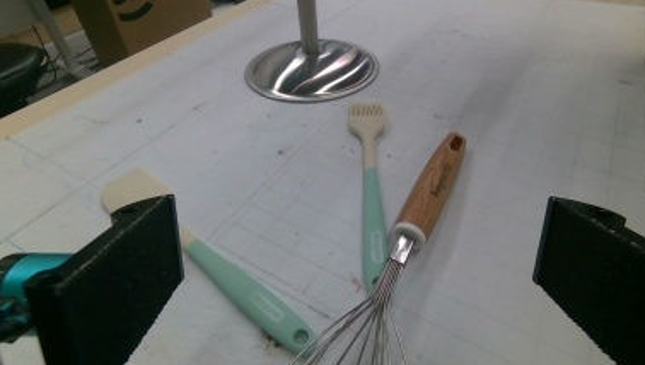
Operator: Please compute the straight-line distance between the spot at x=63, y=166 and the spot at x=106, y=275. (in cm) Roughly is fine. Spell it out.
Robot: Thirty-one centimetres.
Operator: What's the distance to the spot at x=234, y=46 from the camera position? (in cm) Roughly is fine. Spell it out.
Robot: Forty-seven centimetres.
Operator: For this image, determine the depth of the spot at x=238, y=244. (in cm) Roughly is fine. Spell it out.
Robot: Twenty-four centimetres.
